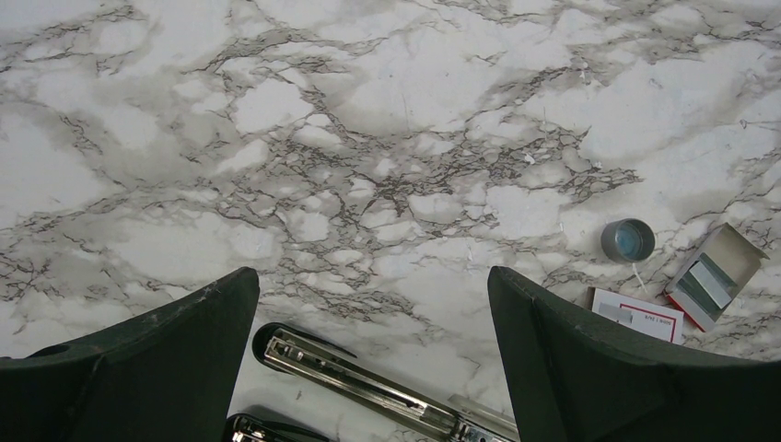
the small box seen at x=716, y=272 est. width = 1.7 in
